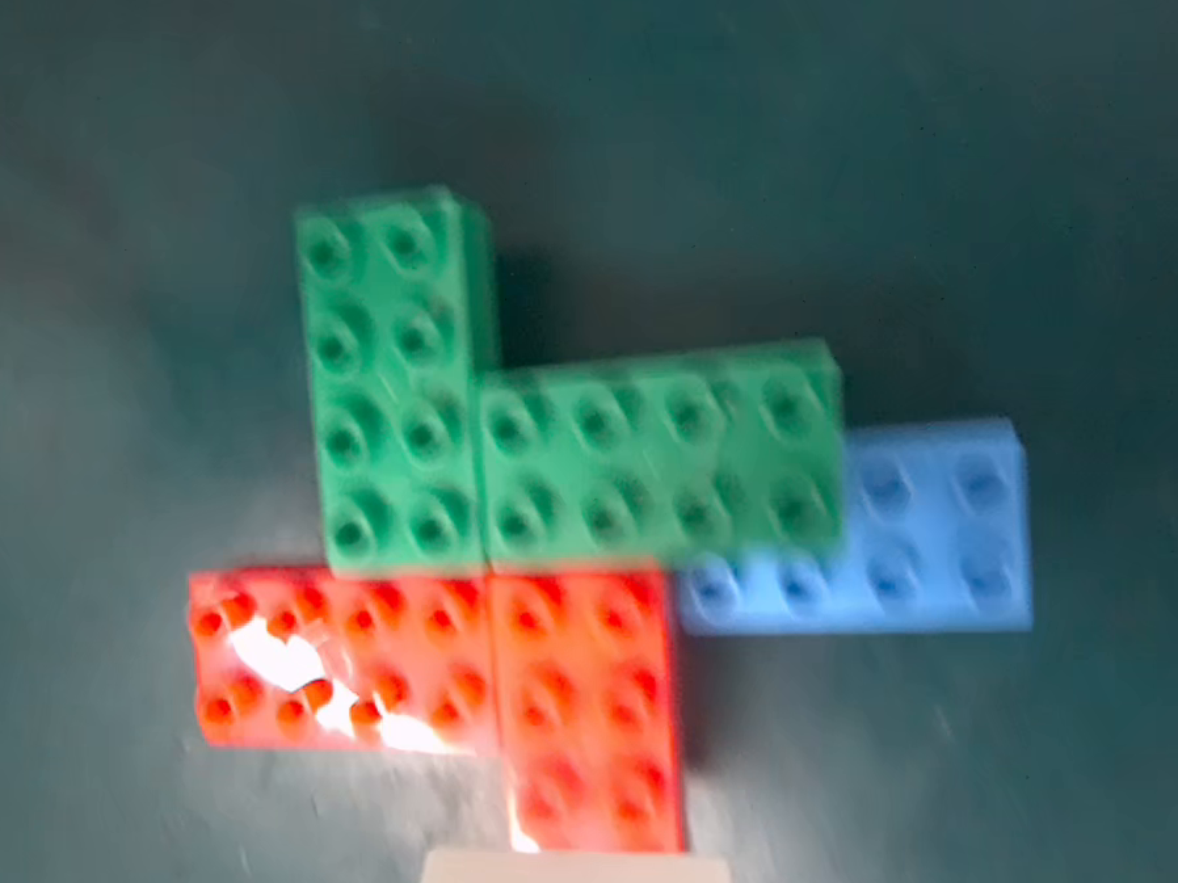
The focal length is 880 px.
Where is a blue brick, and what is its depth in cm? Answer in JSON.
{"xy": [934, 568], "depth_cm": 16.0}
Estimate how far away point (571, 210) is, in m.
0.197
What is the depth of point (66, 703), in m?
0.238
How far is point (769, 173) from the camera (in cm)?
18.7
